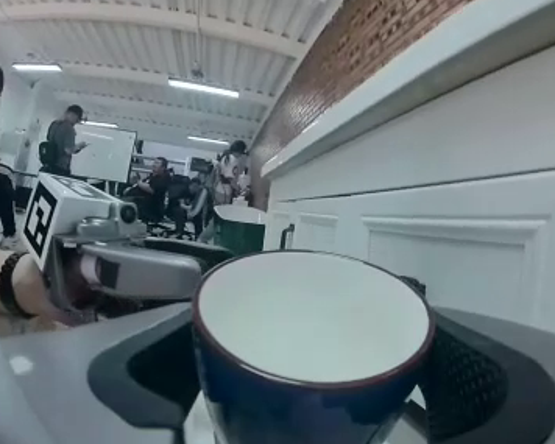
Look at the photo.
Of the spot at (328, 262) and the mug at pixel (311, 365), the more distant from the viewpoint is the spot at (328, 262).
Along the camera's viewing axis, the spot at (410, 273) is 22.1 cm out.
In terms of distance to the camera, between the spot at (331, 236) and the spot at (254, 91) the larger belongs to the spot at (254, 91).
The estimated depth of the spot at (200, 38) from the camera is 262.5 cm.
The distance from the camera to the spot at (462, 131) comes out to 16.0 cm.
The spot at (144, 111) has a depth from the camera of 451.5 cm.
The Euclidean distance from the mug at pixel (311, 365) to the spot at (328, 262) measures 4.2 cm.
